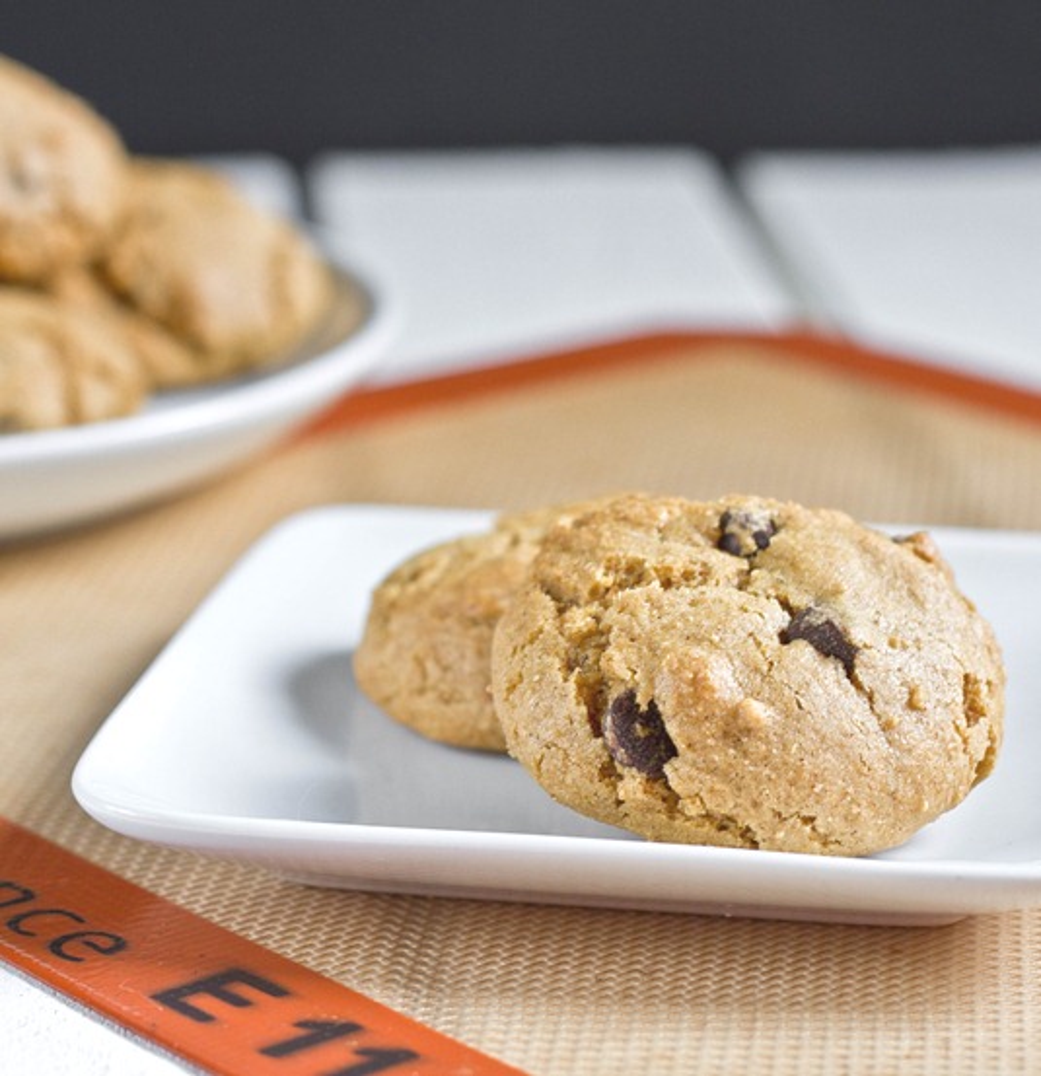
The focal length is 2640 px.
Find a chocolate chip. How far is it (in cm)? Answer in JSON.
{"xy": [637, 736], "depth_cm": 31.2}
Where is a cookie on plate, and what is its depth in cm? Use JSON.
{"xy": [746, 676], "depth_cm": 31.3}
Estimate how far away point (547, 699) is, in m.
0.320
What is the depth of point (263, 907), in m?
0.328
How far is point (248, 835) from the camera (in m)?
0.306
